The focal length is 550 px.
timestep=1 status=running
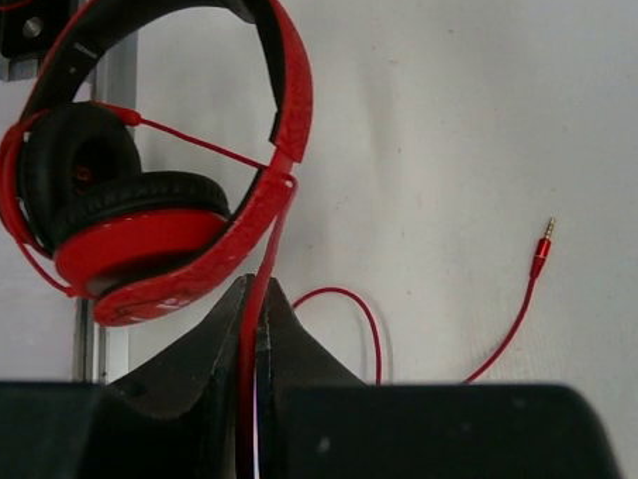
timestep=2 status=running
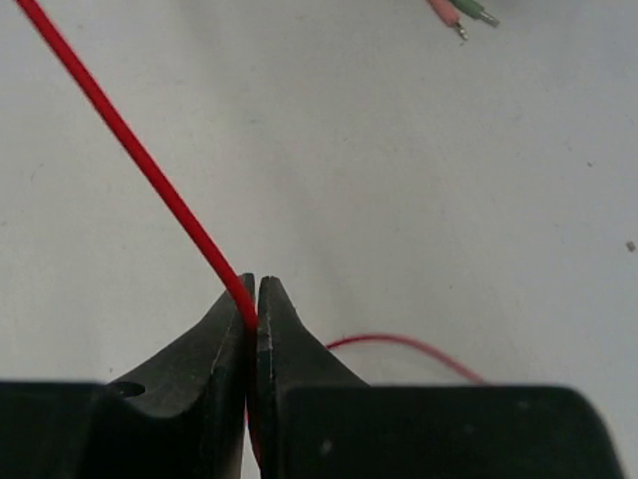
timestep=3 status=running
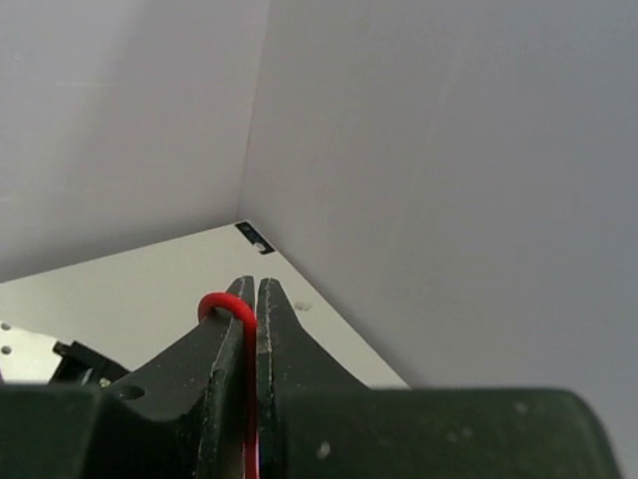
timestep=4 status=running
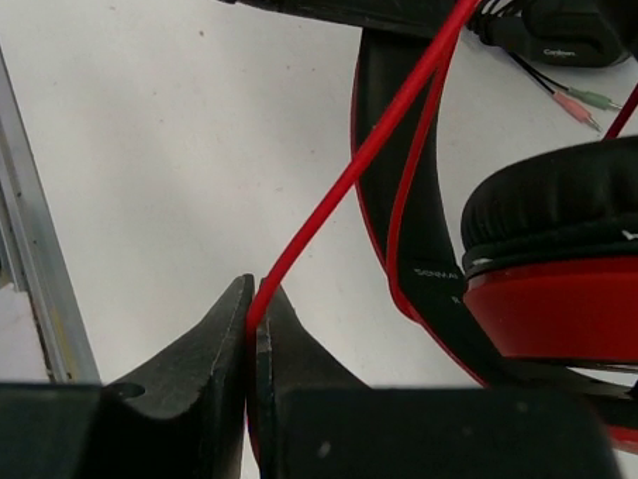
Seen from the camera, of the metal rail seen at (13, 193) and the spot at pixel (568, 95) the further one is the metal rail seen at (13, 193).
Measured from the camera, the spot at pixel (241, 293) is 0.126 meters away.
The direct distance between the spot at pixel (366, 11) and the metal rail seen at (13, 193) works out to 0.475 meters.
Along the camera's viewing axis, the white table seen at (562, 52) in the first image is 0.374 meters out.
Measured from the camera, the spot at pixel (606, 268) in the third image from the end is 0.333 meters away.
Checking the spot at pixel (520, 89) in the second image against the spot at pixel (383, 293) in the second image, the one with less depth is the spot at pixel (383, 293) in the second image.
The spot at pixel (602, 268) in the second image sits 0.332 meters from the camera.
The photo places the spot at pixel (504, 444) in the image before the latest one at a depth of 0.034 meters.
